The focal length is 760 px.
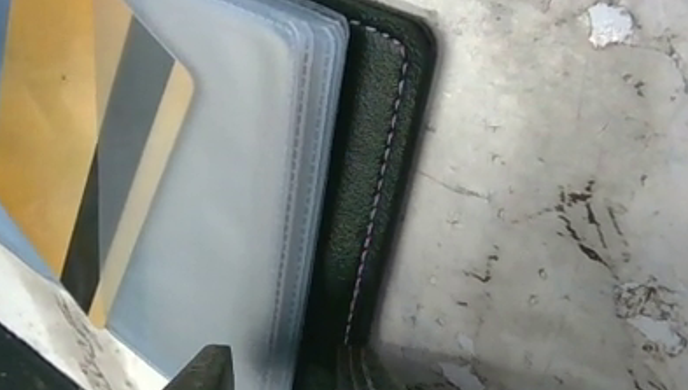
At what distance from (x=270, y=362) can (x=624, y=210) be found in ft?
0.254

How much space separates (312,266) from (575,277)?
49 mm

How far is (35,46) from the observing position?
163mm

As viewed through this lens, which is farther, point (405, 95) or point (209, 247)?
point (209, 247)

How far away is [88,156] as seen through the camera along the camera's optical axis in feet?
0.538

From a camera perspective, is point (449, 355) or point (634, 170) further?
point (449, 355)

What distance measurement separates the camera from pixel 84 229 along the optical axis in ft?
0.578

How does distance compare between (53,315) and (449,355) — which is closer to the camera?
(449,355)

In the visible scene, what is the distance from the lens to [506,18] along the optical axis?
112 millimetres

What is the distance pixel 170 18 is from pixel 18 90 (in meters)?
0.058

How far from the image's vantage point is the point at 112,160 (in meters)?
0.159

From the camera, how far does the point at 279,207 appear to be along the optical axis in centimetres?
13.6

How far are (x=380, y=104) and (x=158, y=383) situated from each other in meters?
0.119

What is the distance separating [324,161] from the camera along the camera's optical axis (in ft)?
0.431

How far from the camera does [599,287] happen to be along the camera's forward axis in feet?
0.381

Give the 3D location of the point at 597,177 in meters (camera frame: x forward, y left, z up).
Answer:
(0.111, -0.036, 0.002)

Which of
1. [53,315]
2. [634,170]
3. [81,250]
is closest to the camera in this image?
[634,170]

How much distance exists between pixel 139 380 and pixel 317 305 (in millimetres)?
88

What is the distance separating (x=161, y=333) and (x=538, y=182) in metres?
0.096

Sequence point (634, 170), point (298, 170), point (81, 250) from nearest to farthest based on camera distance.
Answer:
point (634, 170), point (298, 170), point (81, 250)

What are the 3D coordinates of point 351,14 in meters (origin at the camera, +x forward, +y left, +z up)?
(0.123, -0.001, 0.028)

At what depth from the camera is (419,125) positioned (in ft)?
0.411

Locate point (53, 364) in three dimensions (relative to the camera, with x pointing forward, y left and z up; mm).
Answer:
(240, 95, -55)
